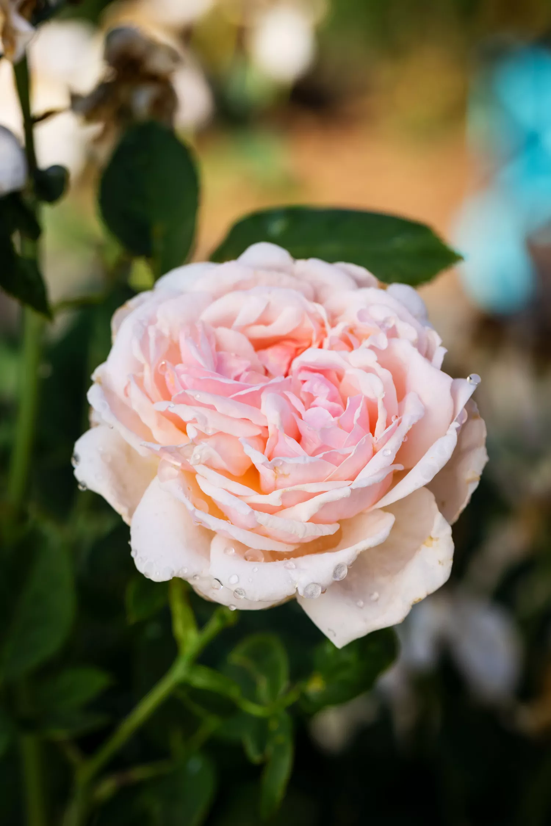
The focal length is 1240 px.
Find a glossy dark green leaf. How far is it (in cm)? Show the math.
Pixel: (345, 241)
Opposite edges: (234, 226), (459, 259)
Size in pixels = √((459 - 234)² + (259 - 226)²) = 227 px
True size ≈ 6.3 cm
Distance from the camera = focal length · true size / size in pixels = 1240 · 6.3 / 227 = 34.4 cm
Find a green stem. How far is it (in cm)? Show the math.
Pixel: (27, 329)
Opposite edges: (21, 508), (24, 58)
Size in pixels = √((24 - 21)² + (508 - 58)²) = 450 px
True size ≈ 13.2 cm
Distance from the camera = focal length · true size / size in pixels = 1240 · 13.2 / 450 = 36.4 cm
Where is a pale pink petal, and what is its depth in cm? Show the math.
Pixel: (293, 567)
Opposite edges: (220, 582), (387, 534)
Size in pixels = √((387 - 220)² + (582 - 534)²) = 174 px
True size ≈ 3.8 cm
Distance from the camera = focal length · true size / size in pixels = 1240 · 3.8 / 174 = 27.1 cm
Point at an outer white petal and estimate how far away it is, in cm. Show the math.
Pixel: (388, 574)
Opposite edges: (327, 635), (443, 518)
Size in pixels = √((443 - 327)² + (635 - 518)²) = 165 px
True size ≈ 3.7 cm
Distance from the camera = focal length · true size / size in pixels = 1240 · 3.7 / 165 = 27.8 cm
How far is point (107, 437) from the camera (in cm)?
29.2
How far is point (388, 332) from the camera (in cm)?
29.2
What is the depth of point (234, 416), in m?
0.281
